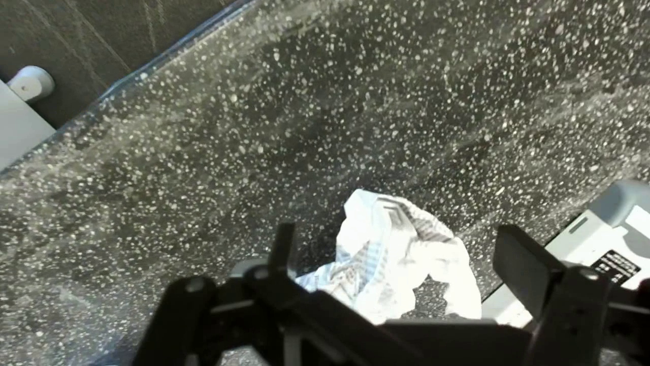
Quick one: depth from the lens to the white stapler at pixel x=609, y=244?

23.6 cm

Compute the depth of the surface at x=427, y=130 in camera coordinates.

21.2 cm

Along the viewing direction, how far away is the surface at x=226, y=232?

23.3 cm

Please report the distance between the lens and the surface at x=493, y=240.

26.4 cm

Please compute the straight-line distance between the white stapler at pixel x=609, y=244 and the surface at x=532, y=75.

12.4 cm

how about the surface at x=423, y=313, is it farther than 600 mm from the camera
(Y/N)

N

